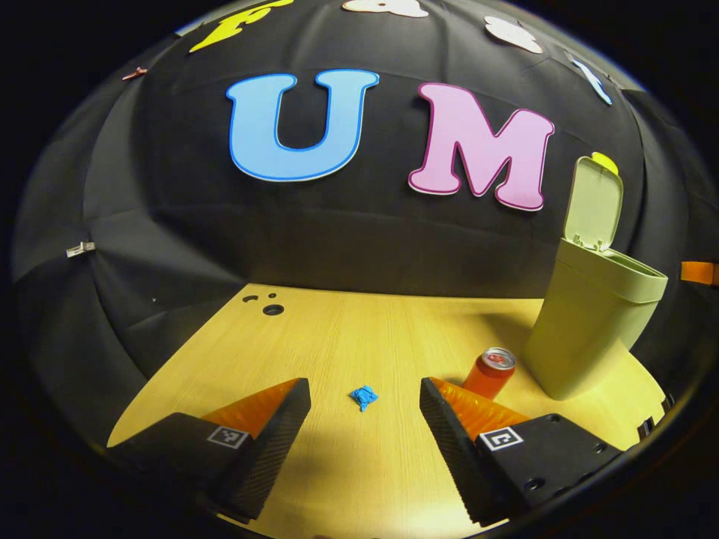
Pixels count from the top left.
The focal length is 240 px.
Input: Tell me the distance from the viewpoint to the pop can at (490, 372).
Output: 25.8 cm, roughly.
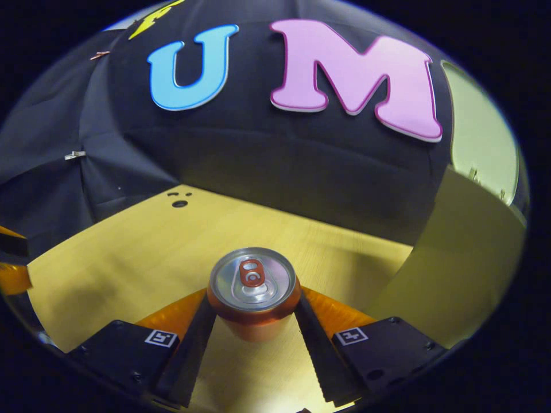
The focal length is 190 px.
Input: Tell me the distance from the viewpoint to the pop can at (252, 287).
Output: 9.1 cm, roughly.
